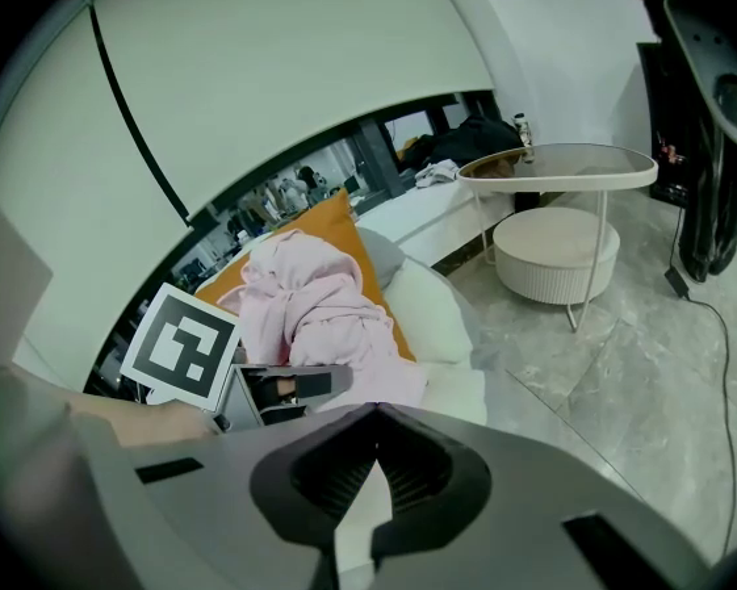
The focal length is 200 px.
Operator: Distance of the cushion near (347, 217) from the lens?
Robot: 33.8 centimeters
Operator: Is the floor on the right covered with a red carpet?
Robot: No, the floor there is grey and looks like marble tile.
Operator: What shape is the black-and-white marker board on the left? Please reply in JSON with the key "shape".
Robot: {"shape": "square"}
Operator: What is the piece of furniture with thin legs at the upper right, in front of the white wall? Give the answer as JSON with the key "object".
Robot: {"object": "side table"}
